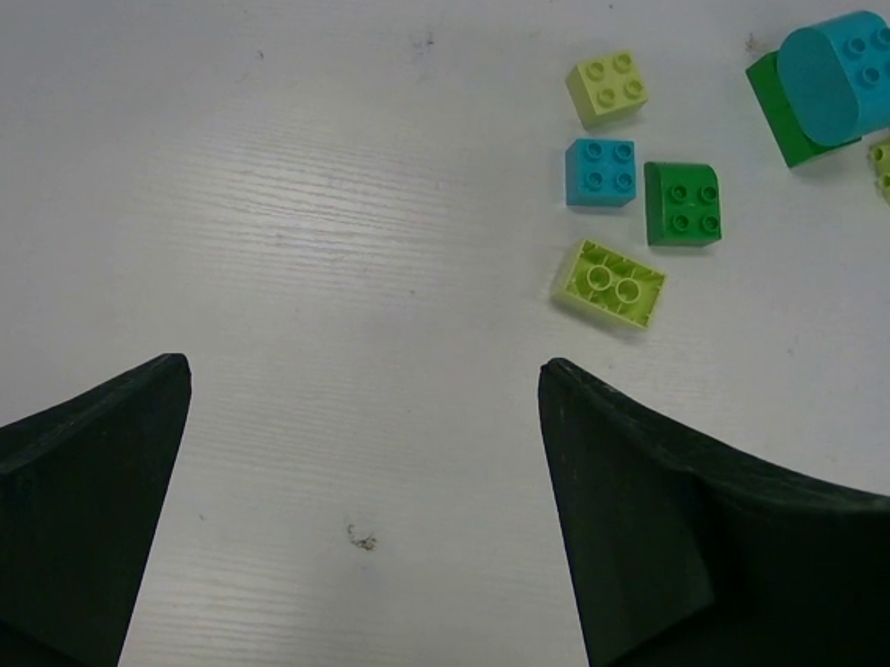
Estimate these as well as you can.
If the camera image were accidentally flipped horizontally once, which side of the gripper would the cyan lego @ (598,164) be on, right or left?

Left

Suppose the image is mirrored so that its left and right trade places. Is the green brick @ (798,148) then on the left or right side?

Left

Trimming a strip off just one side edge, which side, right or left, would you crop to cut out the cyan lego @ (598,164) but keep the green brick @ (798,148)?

Left

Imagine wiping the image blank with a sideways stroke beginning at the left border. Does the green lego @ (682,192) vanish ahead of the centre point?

No

